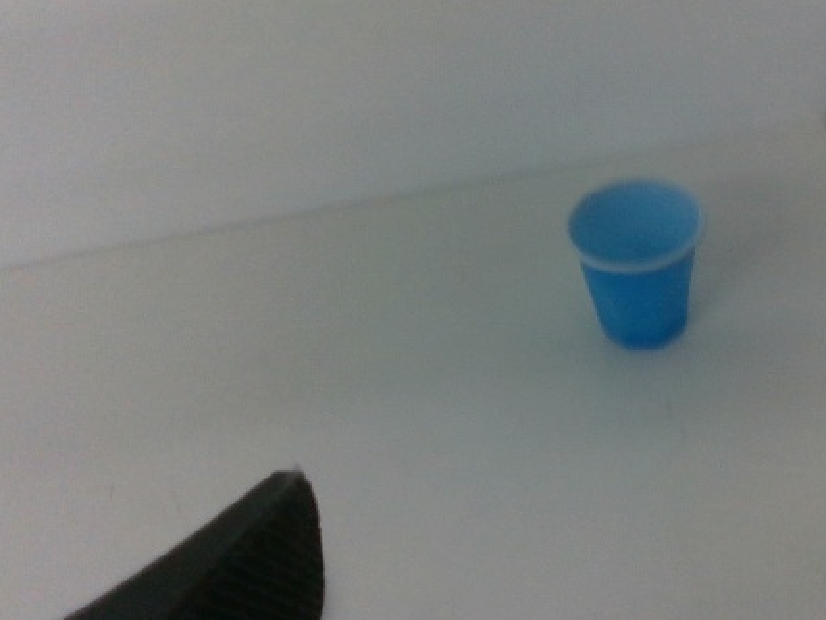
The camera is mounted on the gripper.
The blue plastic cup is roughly 5.4 cm across.
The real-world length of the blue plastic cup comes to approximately 9.0 cm.
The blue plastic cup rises 7.3 cm from the table.
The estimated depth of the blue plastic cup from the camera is 48.5 cm.
